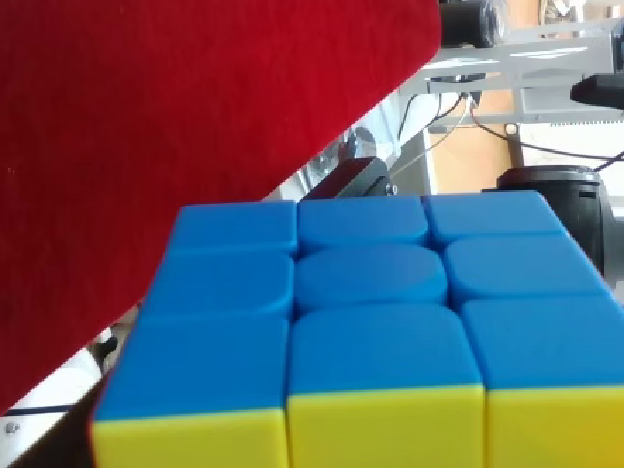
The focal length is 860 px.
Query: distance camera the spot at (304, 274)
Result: 9.6 cm.
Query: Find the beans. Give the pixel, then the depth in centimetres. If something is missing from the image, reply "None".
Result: None
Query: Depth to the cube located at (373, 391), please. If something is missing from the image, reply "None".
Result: 7.3 cm.
